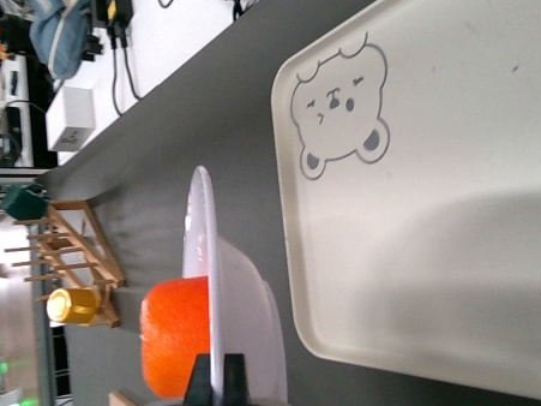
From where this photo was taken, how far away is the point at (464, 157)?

304 millimeters

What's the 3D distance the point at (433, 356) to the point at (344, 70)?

229 millimeters

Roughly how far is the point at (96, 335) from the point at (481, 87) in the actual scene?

944 millimeters

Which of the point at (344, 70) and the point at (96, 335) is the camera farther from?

the point at (96, 335)

